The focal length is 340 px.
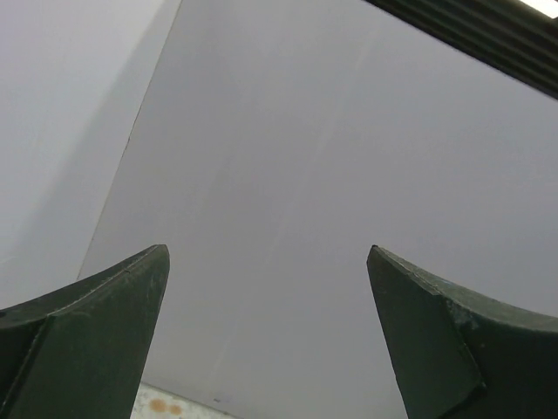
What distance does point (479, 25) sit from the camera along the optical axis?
0.831 meters

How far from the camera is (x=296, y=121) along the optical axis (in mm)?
719

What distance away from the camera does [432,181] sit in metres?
0.757

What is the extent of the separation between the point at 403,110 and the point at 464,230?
0.310 meters

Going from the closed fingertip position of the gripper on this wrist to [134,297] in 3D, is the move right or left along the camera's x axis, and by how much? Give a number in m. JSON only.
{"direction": "left", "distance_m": 0.044}

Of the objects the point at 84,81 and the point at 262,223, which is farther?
the point at 262,223

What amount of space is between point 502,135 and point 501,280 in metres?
0.341

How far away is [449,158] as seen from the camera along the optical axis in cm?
74.7

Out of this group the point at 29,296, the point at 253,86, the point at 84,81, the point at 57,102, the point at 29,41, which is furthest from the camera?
the point at 253,86

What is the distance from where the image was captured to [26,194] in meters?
0.465

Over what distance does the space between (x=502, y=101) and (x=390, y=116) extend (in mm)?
245

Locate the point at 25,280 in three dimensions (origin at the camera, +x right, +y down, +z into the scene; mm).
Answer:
(-406, 112, 556)

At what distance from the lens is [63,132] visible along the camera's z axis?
1.596 feet

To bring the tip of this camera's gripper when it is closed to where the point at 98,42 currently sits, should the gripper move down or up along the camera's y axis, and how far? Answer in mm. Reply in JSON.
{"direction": "up", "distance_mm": 259}

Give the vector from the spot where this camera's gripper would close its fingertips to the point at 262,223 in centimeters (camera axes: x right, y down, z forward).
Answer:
(-1.9, 0.5, 61.4)

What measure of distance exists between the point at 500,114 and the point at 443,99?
5.19 inches

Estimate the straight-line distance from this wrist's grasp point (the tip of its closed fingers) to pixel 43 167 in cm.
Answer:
46.3

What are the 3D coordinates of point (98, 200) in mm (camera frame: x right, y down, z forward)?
(-361, -25, 705)

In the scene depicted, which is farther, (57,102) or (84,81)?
(84,81)

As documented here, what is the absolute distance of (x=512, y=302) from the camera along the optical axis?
82.0 centimetres

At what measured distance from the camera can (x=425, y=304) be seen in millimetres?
96

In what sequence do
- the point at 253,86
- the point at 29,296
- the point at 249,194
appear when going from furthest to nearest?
the point at 249,194 > the point at 253,86 > the point at 29,296

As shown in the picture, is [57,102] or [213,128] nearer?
[57,102]

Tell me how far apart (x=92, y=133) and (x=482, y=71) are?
773 mm

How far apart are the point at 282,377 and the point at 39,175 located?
68.2 cm

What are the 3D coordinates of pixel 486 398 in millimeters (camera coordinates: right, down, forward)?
(45, 39, 71)

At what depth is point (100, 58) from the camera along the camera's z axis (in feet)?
1.639
